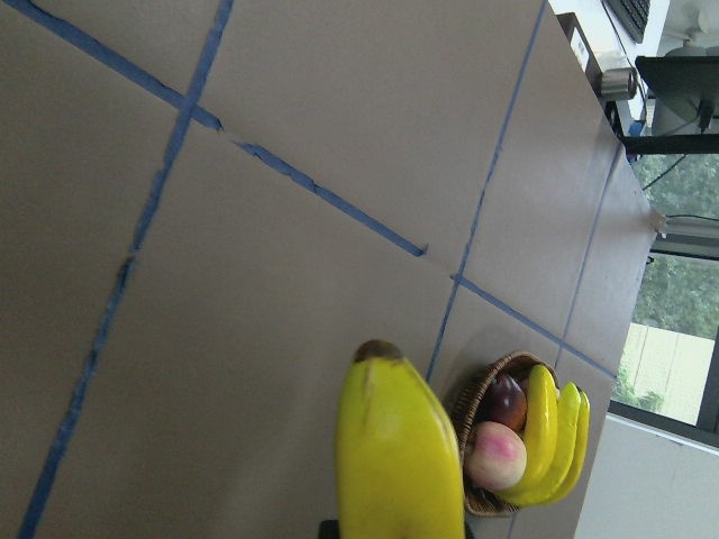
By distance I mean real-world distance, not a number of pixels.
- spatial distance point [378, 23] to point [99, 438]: 41 centimeters
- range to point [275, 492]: 47 centimeters
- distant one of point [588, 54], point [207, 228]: point [588, 54]
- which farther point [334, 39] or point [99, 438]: point [334, 39]
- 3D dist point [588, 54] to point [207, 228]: 83 centimeters
